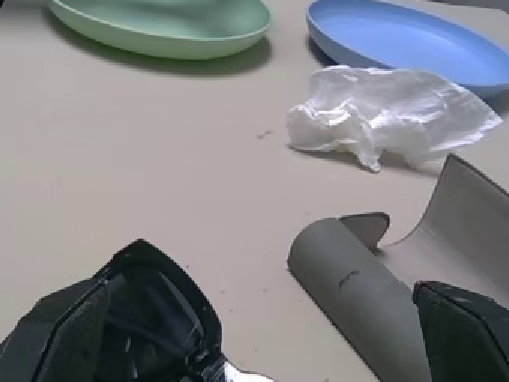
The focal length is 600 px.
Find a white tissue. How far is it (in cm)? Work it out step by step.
Position in the image: (367, 113)
Opposite edges: (289, 115), (496, 126)
Apparent size = sqrt((496 - 289)^2 + (126 - 115)^2) = 207 px
Actual size: about 12.5 cm
Distance = focal length * actual size / apparent size = 600 * 12.5 / 207 = 36.2 cm
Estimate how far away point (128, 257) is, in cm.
23.3
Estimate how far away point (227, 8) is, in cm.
53.2
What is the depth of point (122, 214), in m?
0.281
